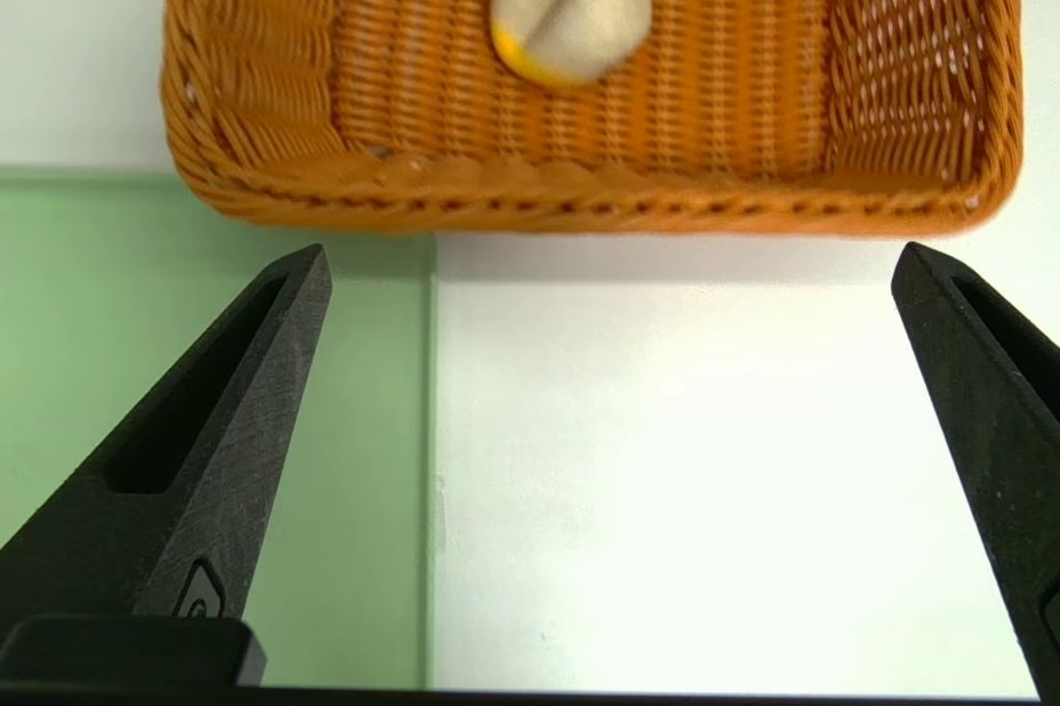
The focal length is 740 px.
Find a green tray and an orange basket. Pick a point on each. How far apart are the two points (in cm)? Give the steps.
Green tray: at (18, 290), depth ≈ 31.0 cm
Orange basket: at (810, 104), depth ≈ 33.4 cm
Difference across the image ≈ 35.2 cm
Depth difference = 33.4 - 31.0 = 2.4 cm
Total distance = √(difference across the image² + depth difference²) = √(35.2² + 2.4²) = 35.3 cm
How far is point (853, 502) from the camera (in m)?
0.34
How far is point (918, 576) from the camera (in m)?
0.33
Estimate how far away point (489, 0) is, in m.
0.32
